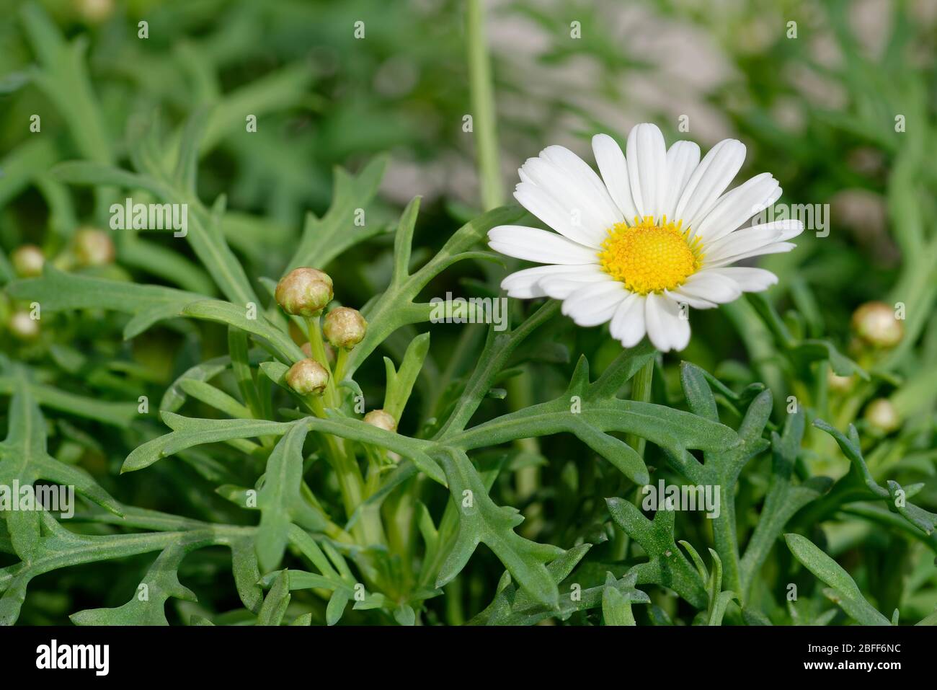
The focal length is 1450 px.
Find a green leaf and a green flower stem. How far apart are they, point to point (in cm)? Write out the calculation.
Green leaf: pixel (102, 297), depth ~ 18.7 cm
Green flower stem: pixel (349, 484), depth ~ 17.5 cm
Difference across the image ~ 4.0 cm
Depth difference = 18.7 - 17.5 = 1.2 cm
Straight-line distance = sqrt(difference across the image**2 + depth difference**2) = sqrt(4.0**2 + 1.2**2) = 4.2 cm
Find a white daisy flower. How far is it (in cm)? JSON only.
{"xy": [643, 233], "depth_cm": 16.9}
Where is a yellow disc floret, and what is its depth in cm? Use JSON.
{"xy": [650, 255], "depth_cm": 16.4}
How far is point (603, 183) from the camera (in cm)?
18.2
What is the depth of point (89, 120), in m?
0.244
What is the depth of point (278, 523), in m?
0.149
